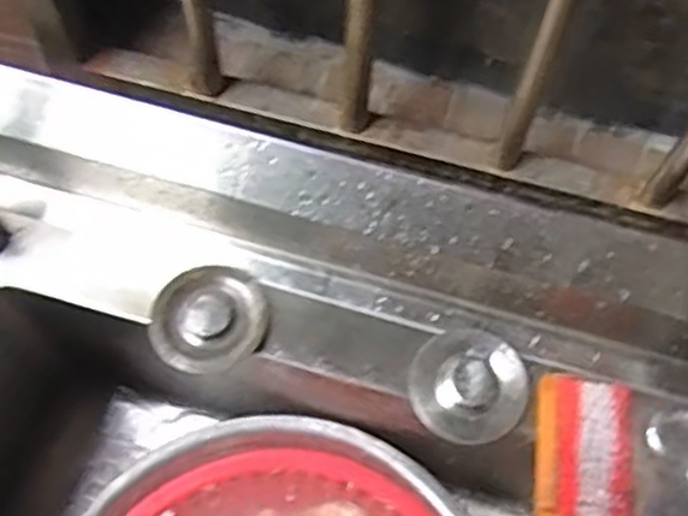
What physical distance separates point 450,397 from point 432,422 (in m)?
0.02

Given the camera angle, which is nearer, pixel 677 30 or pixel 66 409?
pixel 677 30

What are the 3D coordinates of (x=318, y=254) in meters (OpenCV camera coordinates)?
(-0.020, -0.003, 0.658)

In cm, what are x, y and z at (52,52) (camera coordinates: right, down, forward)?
(-20.8, -14.7, 60.0)

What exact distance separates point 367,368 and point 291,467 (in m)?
0.16

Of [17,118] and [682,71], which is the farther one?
[17,118]

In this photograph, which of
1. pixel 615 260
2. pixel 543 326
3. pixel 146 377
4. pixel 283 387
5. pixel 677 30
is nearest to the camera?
pixel 677 30

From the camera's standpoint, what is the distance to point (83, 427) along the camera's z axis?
825 millimetres

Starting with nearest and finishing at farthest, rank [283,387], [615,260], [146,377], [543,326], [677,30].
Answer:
1. [677,30]
2. [615,260]
3. [543,326]
4. [283,387]
5. [146,377]

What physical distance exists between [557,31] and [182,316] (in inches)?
13.49

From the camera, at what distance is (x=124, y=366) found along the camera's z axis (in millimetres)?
823

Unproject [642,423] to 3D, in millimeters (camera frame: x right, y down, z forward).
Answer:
(220, 122, 620)

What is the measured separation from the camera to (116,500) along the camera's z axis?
2.362ft

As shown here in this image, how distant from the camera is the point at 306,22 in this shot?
619mm

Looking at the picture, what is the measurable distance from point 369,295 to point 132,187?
0.20 m

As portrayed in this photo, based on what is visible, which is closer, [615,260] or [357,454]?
[615,260]

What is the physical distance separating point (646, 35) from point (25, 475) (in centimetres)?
64.5

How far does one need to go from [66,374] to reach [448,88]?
430mm

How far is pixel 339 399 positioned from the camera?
2.437 feet

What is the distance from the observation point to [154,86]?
59.4cm

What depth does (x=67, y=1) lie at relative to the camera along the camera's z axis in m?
0.56

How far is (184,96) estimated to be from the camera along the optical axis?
599 mm

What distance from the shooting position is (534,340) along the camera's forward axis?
63.8 centimetres
